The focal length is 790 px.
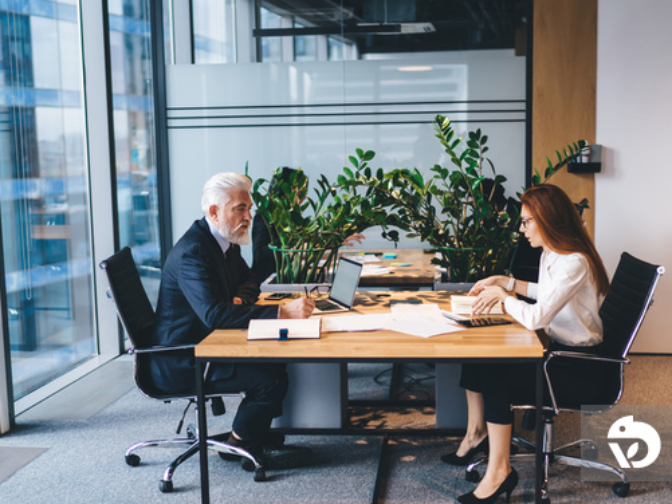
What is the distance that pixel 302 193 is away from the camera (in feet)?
14.0

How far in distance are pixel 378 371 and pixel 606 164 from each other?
88.0 inches

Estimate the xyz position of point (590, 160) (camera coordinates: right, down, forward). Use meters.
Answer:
(1.85, -0.67, 5.68)

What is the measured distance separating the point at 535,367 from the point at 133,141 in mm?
4112

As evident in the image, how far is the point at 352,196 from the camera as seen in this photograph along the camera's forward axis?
4.36 meters

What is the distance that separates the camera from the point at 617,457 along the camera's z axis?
3.74m

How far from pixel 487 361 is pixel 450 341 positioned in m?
0.17

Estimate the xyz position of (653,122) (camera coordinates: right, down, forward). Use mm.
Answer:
(2265, -923, 5566)

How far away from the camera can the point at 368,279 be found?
14.8ft

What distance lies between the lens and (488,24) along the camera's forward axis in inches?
232

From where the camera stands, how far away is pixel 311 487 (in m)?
3.54

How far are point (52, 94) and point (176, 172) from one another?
60.6 inches

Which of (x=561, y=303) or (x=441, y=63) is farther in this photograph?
(x=441, y=63)

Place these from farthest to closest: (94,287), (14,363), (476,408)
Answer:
(94,287) → (14,363) → (476,408)

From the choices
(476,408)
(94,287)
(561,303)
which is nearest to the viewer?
(561,303)

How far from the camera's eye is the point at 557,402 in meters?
3.29

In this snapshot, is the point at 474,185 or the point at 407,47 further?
the point at 407,47

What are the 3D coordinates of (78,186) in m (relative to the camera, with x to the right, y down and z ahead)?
(-1.75, -0.44, 5.46)

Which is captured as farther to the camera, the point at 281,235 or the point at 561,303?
the point at 281,235

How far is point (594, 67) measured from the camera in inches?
224

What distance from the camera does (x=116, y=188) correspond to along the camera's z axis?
18.8 feet

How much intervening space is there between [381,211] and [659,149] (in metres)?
2.53

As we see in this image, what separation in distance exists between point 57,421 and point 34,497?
1.05 metres
